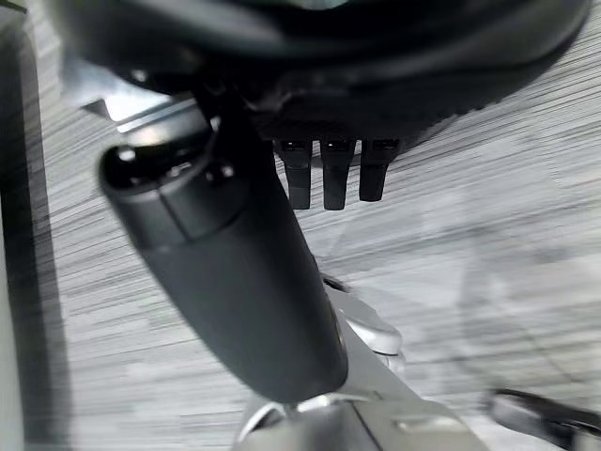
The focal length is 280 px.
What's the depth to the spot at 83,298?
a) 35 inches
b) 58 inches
a
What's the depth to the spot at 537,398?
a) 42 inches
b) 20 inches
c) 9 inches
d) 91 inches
b
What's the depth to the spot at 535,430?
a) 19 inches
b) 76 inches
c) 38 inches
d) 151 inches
a
